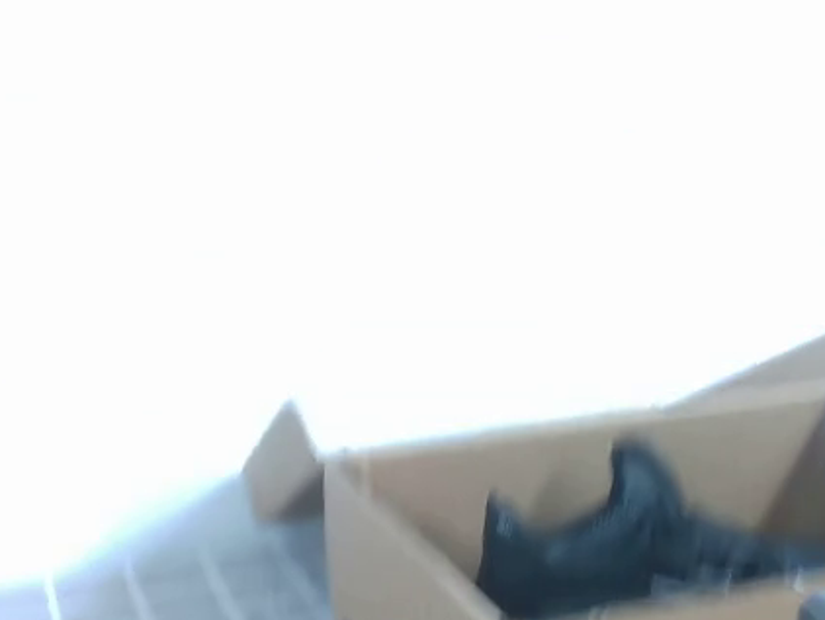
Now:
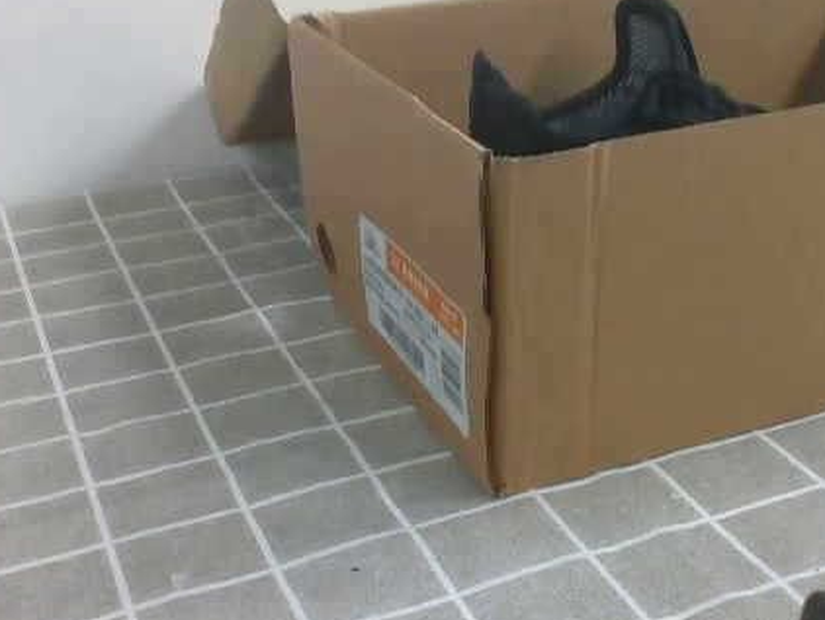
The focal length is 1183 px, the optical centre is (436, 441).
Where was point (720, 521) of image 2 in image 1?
out of view
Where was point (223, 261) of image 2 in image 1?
out of view
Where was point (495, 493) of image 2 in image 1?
out of view
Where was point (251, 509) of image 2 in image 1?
out of view
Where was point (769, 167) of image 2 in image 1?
out of view
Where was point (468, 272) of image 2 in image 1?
out of view
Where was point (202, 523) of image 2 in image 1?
out of view
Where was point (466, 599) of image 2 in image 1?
out of view
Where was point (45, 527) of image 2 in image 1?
out of view
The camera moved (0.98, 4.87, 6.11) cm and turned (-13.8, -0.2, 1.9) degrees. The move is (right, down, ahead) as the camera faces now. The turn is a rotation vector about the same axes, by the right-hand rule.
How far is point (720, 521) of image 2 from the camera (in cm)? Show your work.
Match in image 1: out of view, so can't triangulate
Depth ≈ 41.2 cm
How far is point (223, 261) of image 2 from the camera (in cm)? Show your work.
Match in image 1: out of view, so can't triangulate
Depth ≈ 62.4 cm
